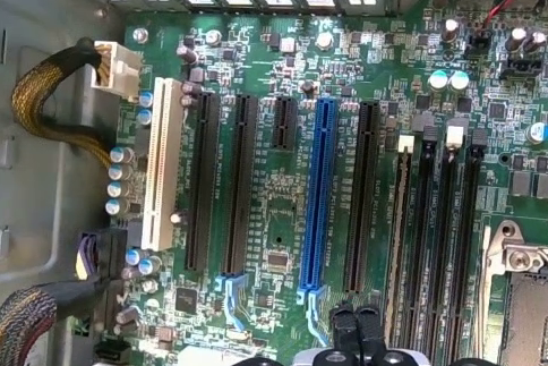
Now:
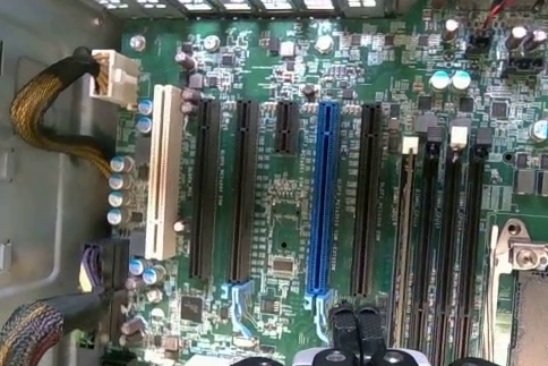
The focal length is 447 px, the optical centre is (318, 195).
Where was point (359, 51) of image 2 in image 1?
[359, 49]
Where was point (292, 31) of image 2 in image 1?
[293, 27]
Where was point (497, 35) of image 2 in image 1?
[497, 36]
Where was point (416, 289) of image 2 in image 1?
[408, 287]
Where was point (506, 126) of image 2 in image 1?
[503, 127]
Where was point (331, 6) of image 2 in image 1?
[332, 3]
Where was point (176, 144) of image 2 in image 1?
[175, 137]
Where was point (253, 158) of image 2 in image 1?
[250, 152]
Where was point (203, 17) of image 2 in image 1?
[205, 11]
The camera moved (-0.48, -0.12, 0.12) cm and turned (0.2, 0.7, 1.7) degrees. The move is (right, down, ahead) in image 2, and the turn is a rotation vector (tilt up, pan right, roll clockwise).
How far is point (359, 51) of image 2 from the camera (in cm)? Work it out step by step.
In image 1: (359, 49)
Lens distortion: small
Without the rotation = (359, 49) rotated by (-0.2, -0.7, -1.7) degrees = (349, 50)
Disparity in x = 349 − 359 = -10 px
Pixels from centre = 349 − 318 = 31 px
Depth = (focal length × move right − pixels from centre × move ahead) ÷ disparity = (447 × (-0.48) − 31 × 0.12) ÷ (-10) = (-214.56 − 3.72) ÷ (-10) = -218.28 ÷ (-10) = 21.8 cm
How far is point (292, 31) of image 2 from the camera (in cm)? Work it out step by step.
In image 1: (293, 27)
Lens distortion: small
Without the rotation = (293, 27) rotated by (-0.2, -0.7, -1.7) degrees = (283, 30)
Disparity in x = 283 − 292 = -9 px, too small to triangulate
Estimated depth ≈ 22.0 cm
